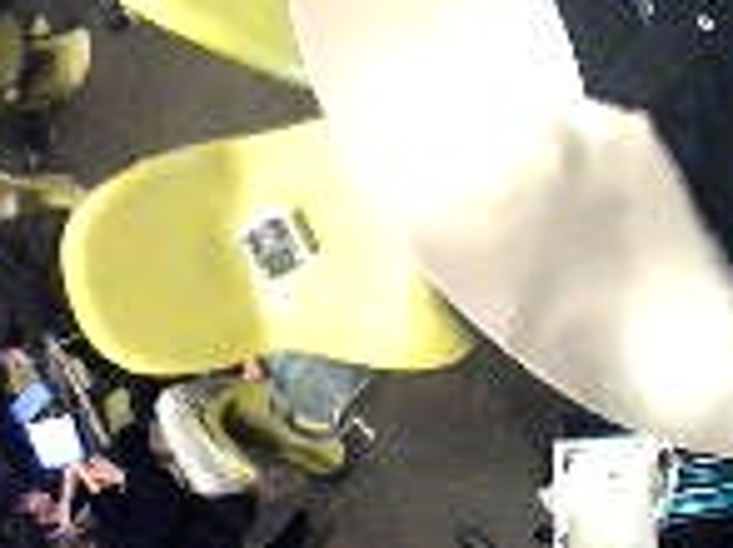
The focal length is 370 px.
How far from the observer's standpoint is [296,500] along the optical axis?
3.641ft

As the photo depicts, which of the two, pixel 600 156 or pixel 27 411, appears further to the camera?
pixel 27 411

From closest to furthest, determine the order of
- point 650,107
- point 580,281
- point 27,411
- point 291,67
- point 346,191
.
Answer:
point 650,107
point 580,281
point 291,67
point 346,191
point 27,411

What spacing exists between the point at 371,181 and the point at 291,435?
141.8 cm

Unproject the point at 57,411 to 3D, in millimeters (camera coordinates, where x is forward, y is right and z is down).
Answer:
(1160, -1222, 576)

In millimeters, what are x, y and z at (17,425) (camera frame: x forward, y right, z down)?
(1268, -1649, 770)

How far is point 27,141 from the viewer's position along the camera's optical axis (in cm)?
216.6

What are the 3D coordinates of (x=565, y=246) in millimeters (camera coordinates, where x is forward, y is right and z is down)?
(254, 145, -18)

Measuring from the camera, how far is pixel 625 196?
0.23 meters

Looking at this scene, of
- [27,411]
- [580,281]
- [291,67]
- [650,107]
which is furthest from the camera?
[27,411]

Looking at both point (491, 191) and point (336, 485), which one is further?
point (336, 485)

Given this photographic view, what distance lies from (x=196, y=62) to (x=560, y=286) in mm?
1708

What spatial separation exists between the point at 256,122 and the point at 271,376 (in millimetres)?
1049

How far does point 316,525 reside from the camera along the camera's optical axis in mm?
1315

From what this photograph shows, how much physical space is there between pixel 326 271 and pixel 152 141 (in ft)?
4.95

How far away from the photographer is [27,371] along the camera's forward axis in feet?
5.14

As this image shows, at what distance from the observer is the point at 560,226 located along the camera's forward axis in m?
0.25

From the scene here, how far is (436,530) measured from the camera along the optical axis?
4.743 feet

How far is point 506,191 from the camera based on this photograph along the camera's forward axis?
0.864 ft

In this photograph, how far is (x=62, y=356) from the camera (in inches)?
41.35

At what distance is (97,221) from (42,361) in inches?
41.64

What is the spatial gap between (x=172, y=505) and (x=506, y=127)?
1.39 metres

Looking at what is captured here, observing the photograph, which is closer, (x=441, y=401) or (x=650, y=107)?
(x=650, y=107)
